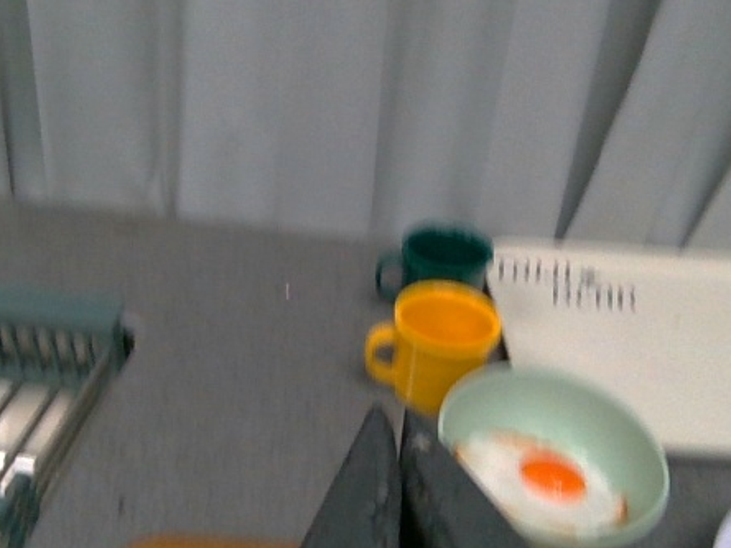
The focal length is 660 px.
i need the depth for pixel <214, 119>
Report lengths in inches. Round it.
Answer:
~25 inches
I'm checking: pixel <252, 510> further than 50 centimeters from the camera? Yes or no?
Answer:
no
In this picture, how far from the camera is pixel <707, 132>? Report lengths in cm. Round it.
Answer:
~62 centimeters
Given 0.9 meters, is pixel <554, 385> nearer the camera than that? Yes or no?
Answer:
yes
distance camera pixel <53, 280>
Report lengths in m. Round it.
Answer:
~0.59 meters
